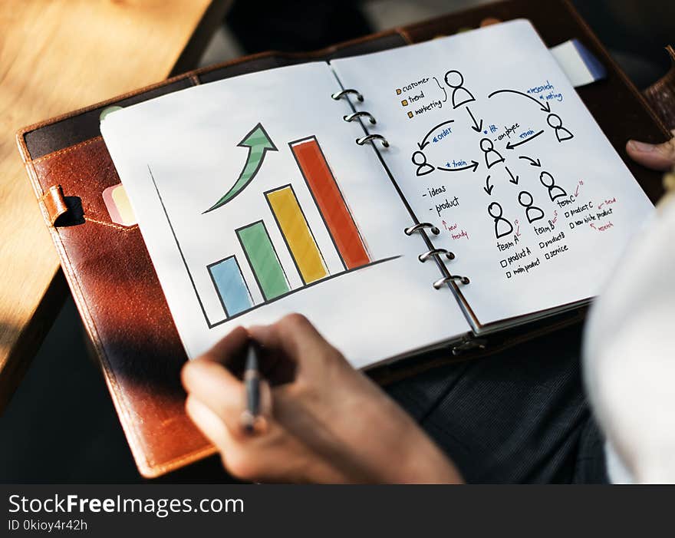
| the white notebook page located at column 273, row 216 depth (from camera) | 0.63 m |
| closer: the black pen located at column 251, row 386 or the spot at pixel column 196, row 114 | The black pen located at column 251, row 386 |
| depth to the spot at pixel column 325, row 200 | 0.64 m |
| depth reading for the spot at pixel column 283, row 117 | 0.66 m |
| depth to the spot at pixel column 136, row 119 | 0.66 m |
